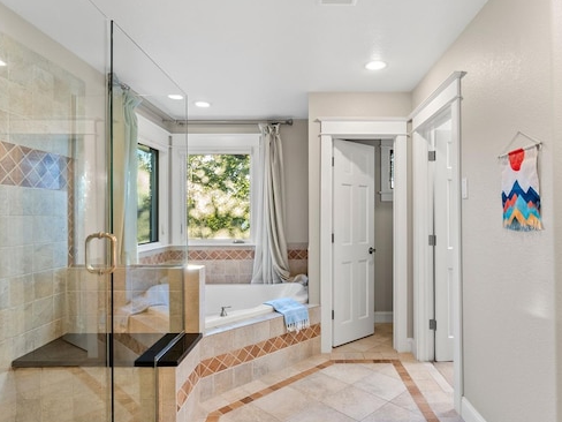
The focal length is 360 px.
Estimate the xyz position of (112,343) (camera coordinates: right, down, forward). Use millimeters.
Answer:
(-838, 659, 1857)

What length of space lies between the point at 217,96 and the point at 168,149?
0.99 m

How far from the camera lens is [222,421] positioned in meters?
2.20

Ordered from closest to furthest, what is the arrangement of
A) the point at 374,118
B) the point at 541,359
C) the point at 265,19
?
the point at 541,359 < the point at 265,19 < the point at 374,118

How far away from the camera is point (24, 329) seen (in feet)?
5.89

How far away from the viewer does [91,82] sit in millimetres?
2062

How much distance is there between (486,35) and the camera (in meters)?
1.87

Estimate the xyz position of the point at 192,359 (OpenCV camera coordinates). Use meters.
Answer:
(-0.54, 0.91, 2.26)

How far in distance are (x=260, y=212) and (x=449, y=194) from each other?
2020mm

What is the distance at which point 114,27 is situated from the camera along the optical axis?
196cm

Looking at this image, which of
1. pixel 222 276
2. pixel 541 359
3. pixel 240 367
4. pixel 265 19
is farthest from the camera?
pixel 222 276

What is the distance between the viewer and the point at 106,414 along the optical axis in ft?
5.78

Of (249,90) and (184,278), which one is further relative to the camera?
(249,90)

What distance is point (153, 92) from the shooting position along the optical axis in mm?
2392

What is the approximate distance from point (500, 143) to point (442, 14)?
792mm

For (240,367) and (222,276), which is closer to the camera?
(240,367)

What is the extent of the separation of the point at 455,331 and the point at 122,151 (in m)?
2.26

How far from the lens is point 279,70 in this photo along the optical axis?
9.22 ft

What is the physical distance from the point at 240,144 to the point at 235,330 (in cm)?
234

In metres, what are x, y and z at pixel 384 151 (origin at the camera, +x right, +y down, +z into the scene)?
(1.21, -0.69, 4.19)

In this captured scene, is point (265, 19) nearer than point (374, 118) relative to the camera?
Yes

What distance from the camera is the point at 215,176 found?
4.39 metres

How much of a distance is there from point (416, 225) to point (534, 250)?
1547 millimetres
